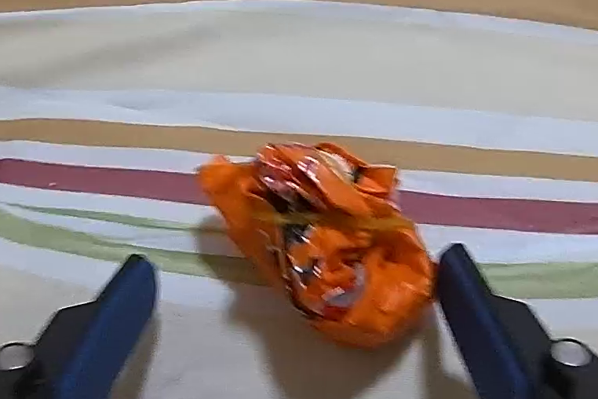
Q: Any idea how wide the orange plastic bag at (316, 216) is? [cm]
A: 3.5 cm
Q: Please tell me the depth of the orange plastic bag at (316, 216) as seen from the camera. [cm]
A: 10.2 cm
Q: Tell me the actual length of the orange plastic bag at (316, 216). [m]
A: 0.050 m
